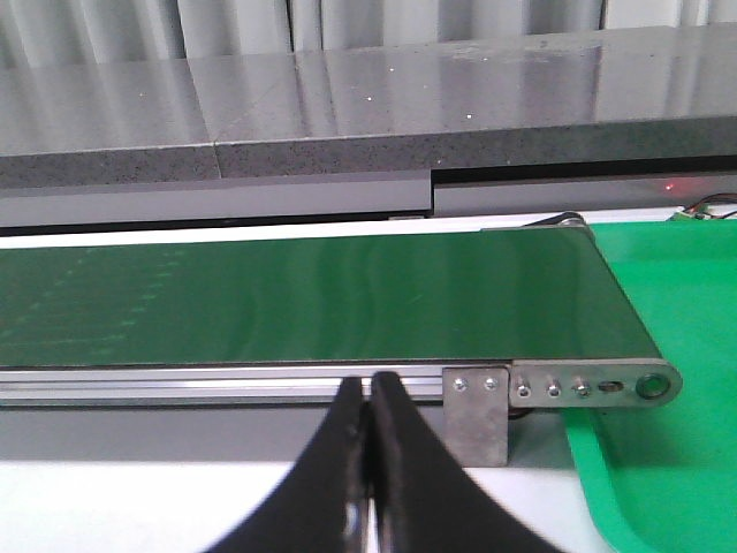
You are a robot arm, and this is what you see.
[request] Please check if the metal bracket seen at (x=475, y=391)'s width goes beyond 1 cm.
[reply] Yes.
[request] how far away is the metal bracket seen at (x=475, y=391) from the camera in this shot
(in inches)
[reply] Roughly 11.5 in.
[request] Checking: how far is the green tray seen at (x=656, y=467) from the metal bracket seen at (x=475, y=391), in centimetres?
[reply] Roughly 10.8 cm.
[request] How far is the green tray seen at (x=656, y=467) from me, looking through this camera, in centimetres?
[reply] Roughly 30.4 cm.
